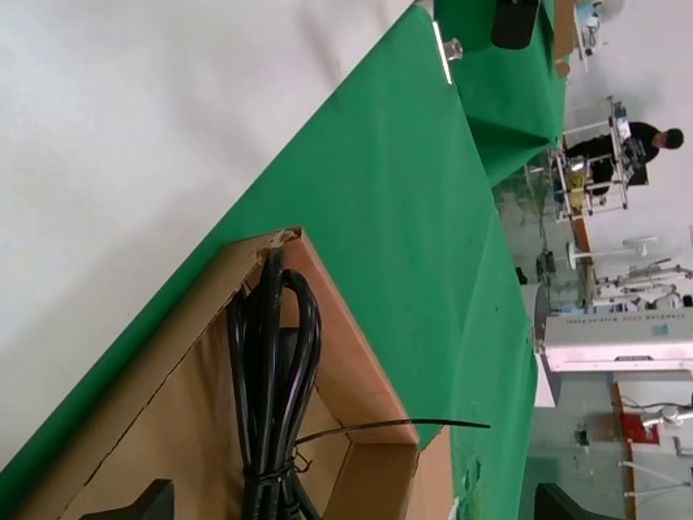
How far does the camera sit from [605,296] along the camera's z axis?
18.599 ft

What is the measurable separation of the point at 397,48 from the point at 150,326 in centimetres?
40.1

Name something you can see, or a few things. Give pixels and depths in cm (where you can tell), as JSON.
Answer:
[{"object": "cord", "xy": [271, 392]}, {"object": "box", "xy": [167, 417], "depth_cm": 22.7}]

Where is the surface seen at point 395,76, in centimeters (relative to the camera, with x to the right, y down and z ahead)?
(4.6, -17.6, 49.7)

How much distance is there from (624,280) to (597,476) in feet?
6.624

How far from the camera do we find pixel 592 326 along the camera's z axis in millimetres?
2842

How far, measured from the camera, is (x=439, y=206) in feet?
1.820

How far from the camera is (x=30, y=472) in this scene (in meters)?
0.168

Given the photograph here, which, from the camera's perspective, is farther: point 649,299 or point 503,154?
point 649,299

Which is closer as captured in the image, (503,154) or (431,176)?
(431,176)

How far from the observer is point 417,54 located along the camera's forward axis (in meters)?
0.559

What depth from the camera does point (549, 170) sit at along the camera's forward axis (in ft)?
15.842

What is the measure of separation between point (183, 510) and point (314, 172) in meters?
0.222

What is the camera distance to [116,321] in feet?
0.672

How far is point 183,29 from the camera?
0.260 meters

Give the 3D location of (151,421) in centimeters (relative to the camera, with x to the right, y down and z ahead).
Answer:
(-8.6, 7.2, 22.0)

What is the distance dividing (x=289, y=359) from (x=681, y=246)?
589.9 centimetres

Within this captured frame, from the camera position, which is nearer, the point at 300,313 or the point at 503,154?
the point at 300,313
